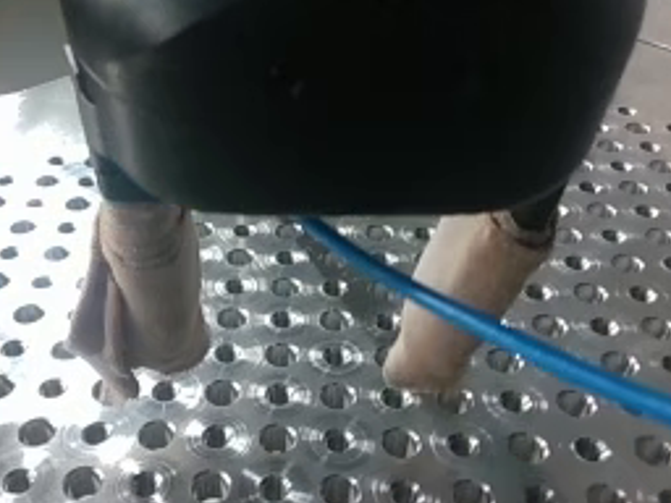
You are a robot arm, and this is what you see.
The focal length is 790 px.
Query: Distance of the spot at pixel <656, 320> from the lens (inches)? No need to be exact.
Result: approx. 9 in
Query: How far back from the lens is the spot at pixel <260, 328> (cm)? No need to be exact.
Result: approx. 21 cm
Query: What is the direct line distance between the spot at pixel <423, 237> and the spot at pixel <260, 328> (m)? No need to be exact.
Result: approx. 0.07 m
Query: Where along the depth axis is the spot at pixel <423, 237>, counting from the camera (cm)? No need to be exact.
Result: approx. 25 cm
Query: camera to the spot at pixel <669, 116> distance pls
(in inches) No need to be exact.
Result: approx. 13 in
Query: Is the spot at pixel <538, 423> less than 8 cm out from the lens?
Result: no
